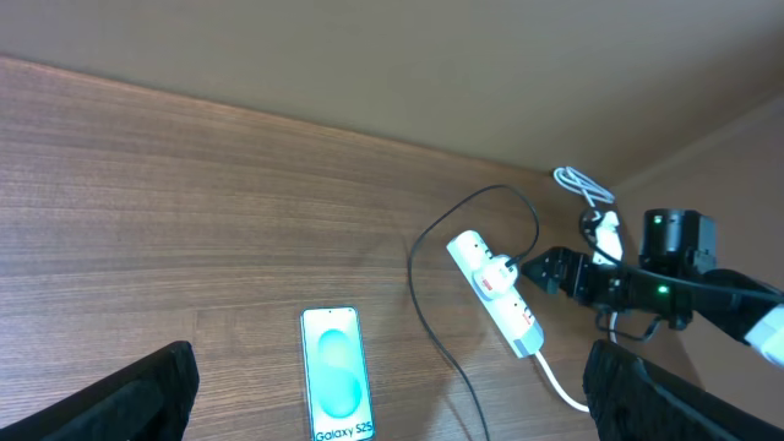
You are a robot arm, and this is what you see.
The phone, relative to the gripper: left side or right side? left
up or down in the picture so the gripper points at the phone down
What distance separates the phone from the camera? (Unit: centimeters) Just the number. 44.1
